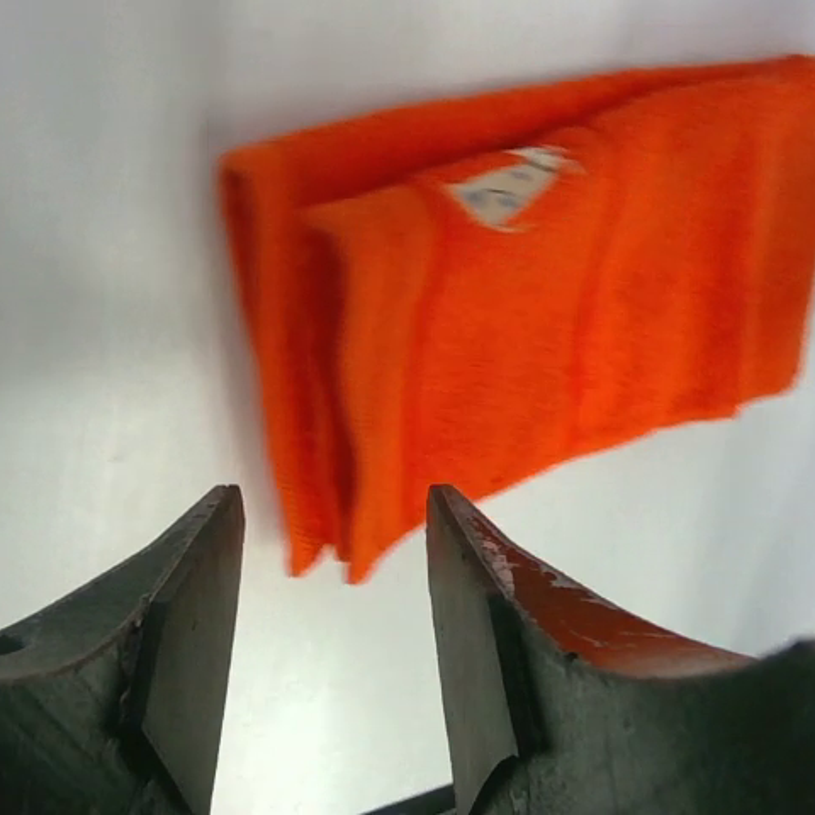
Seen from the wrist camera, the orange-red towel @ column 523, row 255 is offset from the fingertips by 54 millimeters to the right.
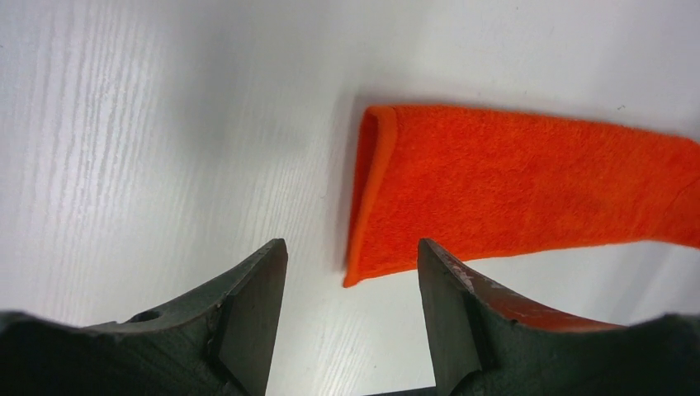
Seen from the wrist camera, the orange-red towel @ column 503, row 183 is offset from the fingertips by 117 millimeters to the right.
